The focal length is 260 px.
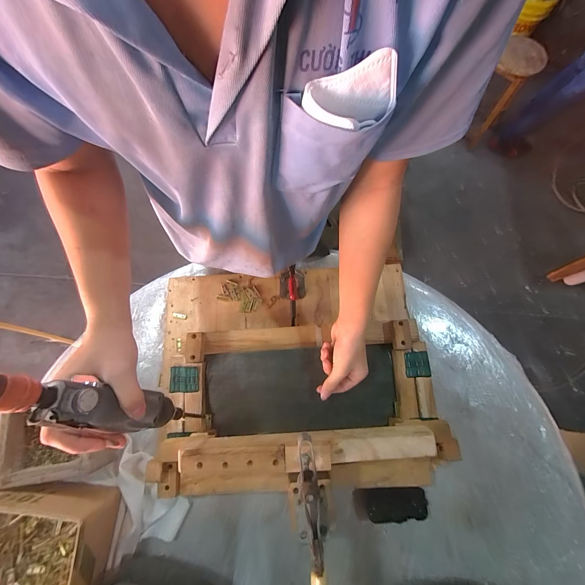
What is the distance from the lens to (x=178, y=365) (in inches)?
20.13

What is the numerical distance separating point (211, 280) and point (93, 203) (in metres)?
0.296

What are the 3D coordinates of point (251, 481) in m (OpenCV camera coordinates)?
(-0.072, 0.325, 0.454)

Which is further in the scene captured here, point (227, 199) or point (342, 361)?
point (342, 361)

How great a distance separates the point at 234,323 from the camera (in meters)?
0.582

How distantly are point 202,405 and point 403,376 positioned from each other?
0.389 m

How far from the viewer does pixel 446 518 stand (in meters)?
0.499

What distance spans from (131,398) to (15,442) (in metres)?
0.414

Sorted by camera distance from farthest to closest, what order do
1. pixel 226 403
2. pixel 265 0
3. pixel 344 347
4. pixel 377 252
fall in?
pixel 226 403
pixel 344 347
pixel 377 252
pixel 265 0

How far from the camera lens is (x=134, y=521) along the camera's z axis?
47.3 centimetres

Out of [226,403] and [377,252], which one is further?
[226,403]

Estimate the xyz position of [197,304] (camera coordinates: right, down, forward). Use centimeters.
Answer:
(-21.5, 2.8, 59.5)

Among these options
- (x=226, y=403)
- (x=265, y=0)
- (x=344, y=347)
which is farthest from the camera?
(x=226, y=403)

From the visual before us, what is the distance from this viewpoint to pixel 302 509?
16.00 inches

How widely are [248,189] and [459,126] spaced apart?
0.225m

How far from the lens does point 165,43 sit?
0.146 metres

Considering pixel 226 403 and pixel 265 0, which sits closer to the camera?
pixel 265 0

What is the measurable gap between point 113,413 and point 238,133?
1.014 feet

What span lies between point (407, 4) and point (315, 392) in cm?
49.2

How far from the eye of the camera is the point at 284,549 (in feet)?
1.607

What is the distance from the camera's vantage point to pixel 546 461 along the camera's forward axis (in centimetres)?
51.4

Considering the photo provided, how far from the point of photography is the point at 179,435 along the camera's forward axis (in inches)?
19.25

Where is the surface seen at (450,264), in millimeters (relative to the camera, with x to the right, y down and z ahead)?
(954, -170, 1593)
